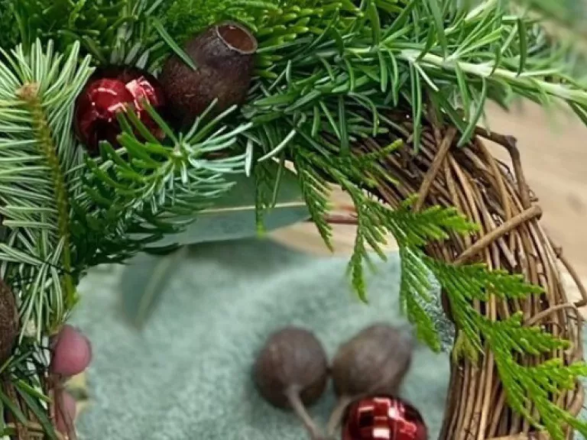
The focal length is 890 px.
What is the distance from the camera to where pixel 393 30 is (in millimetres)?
443

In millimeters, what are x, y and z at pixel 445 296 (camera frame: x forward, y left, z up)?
(452, -78, -39)

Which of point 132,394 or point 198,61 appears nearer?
point 198,61

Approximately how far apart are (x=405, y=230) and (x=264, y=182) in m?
0.09

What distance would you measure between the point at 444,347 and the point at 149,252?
0.17m

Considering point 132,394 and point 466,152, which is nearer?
point 466,152

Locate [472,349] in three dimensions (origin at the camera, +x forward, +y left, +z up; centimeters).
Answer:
(43, -9, -6)

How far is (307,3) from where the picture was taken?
0.43 meters

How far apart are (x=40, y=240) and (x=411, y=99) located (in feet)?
0.65

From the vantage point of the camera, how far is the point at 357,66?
442 mm

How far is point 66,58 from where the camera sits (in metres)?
0.42

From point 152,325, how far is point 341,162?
1.58ft

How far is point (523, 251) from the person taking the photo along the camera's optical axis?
0.44 m

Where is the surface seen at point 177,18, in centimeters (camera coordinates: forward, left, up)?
(44, 6, 10)

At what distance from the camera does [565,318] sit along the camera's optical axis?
45 cm

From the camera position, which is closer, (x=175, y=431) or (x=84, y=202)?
(x=84, y=202)

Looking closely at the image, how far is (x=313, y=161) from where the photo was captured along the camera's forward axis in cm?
45

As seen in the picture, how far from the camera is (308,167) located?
0.45 meters

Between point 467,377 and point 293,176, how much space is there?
0.14 m

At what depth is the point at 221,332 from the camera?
84 cm

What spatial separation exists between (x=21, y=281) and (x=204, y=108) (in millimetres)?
128
